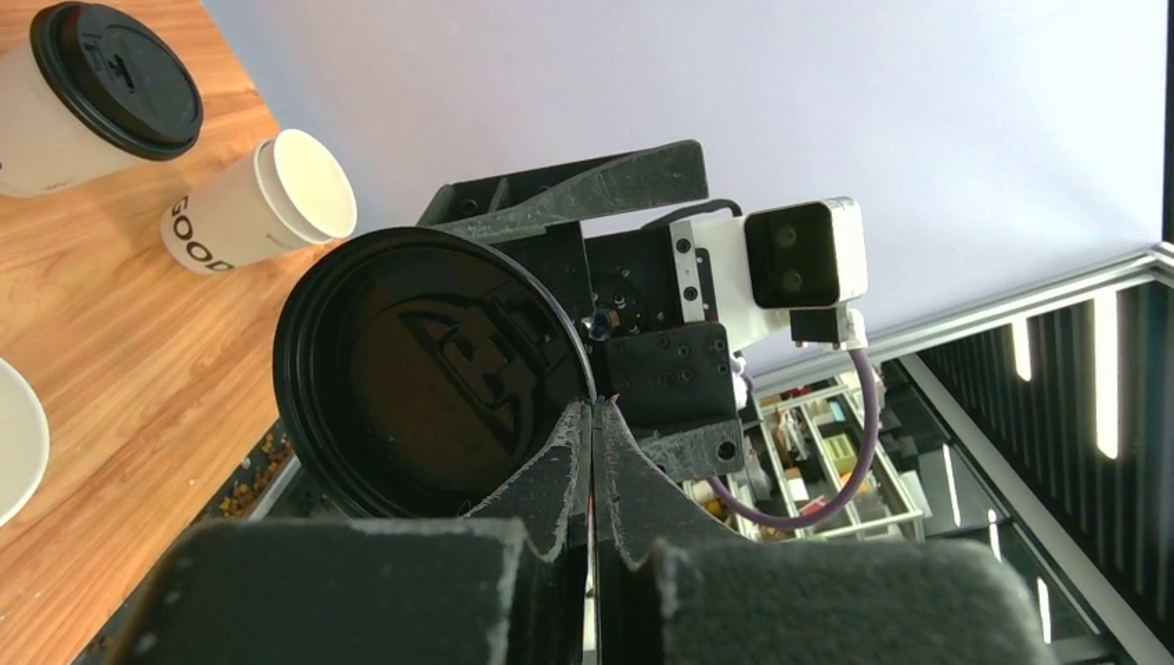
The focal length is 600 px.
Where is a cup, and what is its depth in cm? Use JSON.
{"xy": [274, 207], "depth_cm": 43.5}
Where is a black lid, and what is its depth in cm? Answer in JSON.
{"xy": [115, 75], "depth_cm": 33.0}
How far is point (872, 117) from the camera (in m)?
0.701
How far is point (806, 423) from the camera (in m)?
5.094
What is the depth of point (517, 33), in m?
0.662
